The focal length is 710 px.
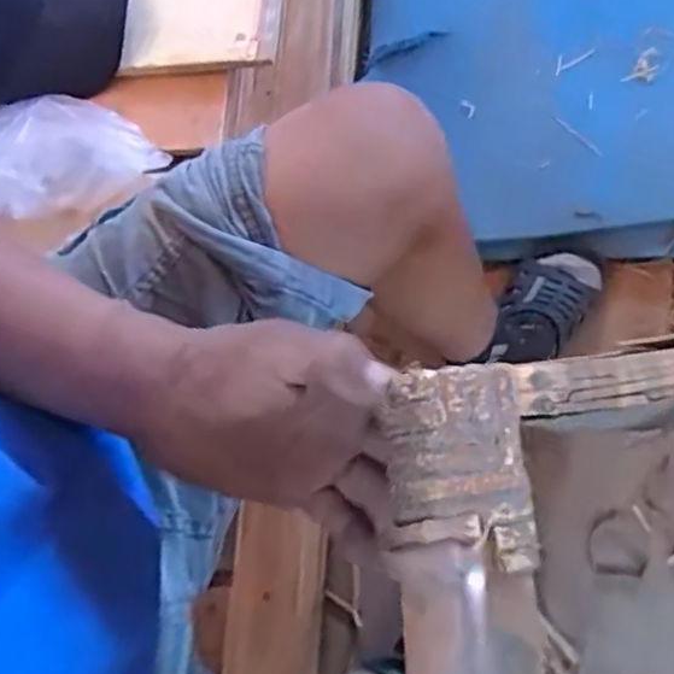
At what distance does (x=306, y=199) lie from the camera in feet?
1.478

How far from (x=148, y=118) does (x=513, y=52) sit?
519 mm

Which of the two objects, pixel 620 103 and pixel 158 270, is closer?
pixel 158 270

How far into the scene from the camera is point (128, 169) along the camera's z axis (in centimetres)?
61.4

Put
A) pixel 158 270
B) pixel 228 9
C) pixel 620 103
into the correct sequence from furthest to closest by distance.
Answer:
pixel 620 103
pixel 228 9
pixel 158 270

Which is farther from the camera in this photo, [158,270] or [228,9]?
[228,9]

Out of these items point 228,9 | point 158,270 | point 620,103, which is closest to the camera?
point 158,270

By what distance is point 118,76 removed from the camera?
2.142 feet

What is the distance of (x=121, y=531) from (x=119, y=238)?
0.169 meters

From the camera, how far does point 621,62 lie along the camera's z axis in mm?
856

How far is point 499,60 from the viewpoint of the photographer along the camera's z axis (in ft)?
2.965

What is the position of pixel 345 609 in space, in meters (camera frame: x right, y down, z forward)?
(0.019, 0.273, 0.848)

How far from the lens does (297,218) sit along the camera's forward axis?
0.452m

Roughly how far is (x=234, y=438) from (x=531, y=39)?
0.786 meters

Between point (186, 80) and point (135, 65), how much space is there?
0.045m

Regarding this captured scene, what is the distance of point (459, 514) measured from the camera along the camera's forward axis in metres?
0.262

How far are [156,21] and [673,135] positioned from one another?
24.91 inches

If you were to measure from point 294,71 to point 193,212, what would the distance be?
382 mm

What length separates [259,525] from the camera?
650mm

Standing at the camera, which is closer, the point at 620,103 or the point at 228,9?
the point at 228,9

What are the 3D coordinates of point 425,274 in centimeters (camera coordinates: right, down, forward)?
(6.5, -4.8, 52.0)

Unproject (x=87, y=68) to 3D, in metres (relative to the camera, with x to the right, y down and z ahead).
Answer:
(-0.224, -0.248, 0.652)

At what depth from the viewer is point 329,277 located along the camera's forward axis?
45.9cm
